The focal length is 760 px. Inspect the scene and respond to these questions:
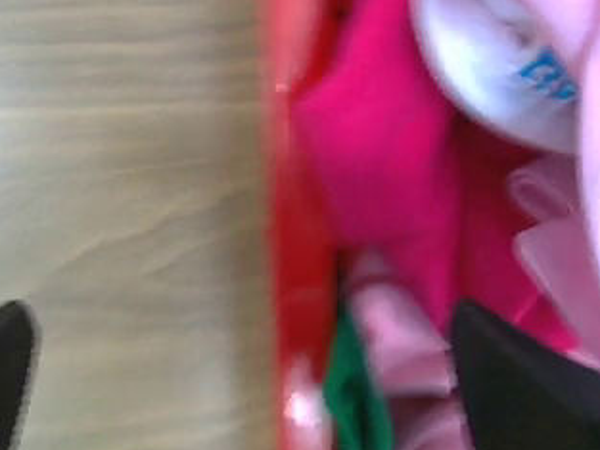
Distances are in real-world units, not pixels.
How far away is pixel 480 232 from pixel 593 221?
0.162 ft

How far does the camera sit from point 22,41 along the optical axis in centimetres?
22.7

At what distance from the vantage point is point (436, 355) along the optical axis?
17.2cm

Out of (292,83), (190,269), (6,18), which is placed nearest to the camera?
(292,83)

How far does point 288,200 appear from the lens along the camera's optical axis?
17.2 centimetres

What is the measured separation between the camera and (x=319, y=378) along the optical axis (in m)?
0.179

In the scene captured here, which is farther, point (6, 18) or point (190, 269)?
point (190, 269)

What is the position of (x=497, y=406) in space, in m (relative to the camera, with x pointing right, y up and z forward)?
(0.027, -0.025, 0.105)

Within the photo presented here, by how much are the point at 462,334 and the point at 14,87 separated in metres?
0.165

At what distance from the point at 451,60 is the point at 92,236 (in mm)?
143

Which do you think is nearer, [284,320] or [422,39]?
[422,39]

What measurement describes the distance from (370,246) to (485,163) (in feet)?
0.105

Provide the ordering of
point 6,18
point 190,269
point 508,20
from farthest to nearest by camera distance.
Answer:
point 190,269 → point 6,18 → point 508,20

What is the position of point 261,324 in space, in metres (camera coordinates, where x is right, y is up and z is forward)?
(-0.013, -0.034, 0.256)

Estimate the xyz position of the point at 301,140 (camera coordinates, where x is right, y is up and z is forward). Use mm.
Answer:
(0, 18, 162)

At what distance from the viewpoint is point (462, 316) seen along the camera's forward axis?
0.135 m

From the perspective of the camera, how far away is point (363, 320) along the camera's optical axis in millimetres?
176

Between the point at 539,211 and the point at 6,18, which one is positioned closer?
the point at 539,211

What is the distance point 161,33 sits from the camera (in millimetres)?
233

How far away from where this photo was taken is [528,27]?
0.135 metres

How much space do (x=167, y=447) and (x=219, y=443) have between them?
0.018 metres

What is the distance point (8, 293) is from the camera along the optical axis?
23.9 centimetres
